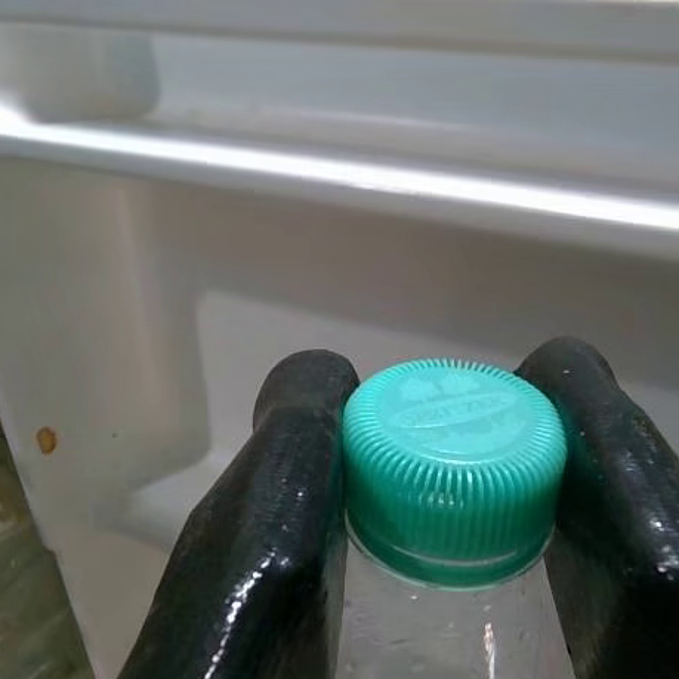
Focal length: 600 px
Before I do anything, I need to know how wide the ribbed teal screw cap is.
[A] 14 millimetres
[B] 7 millimetres
[C] 26 millimetres
[D] 4 millimetres
=> C
How much distance separates the camera from the ribbed teal screw cap?
[A] 34 millimetres
[B] 16 millimetres
[C] 154 millimetres
[D] 72 millimetres
=> D
